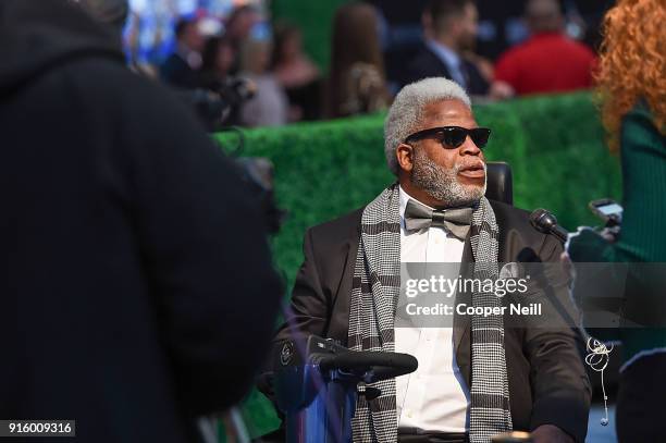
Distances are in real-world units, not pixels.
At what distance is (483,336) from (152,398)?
1980 millimetres

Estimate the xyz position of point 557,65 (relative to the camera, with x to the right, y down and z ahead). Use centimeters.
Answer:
(187, -129, 1133)

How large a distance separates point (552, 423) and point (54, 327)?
6.59 feet

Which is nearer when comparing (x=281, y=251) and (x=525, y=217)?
(x=525, y=217)

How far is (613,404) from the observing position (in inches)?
289

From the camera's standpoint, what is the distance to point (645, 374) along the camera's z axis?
4.07 metres

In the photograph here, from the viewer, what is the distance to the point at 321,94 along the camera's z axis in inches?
462

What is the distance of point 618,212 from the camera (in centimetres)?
455

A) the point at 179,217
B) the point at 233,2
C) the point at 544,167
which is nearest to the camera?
the point at 179,217

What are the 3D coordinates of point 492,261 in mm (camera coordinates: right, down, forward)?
(509, 129, 4348)

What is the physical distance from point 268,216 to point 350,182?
2743 mm

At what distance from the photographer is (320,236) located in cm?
455

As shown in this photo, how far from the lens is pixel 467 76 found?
9352mm

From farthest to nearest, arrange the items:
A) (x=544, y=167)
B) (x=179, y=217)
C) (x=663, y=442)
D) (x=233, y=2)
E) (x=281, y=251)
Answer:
(x=233, y=2), (x=544, y=167), (x=281, y=251), (x=663, y=442), (x=179, y=217)

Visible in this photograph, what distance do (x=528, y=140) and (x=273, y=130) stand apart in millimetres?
2952

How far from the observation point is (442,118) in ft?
15.2

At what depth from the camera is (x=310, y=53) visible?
609 inches

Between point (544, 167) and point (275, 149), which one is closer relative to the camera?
point (275, 149)

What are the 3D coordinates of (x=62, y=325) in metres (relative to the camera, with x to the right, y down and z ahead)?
(-0.47, 0.18, 2.39)

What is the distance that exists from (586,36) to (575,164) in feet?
13.2

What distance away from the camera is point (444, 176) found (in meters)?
4.55

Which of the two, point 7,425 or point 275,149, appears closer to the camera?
point 7,425

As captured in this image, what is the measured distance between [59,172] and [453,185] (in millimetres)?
2331
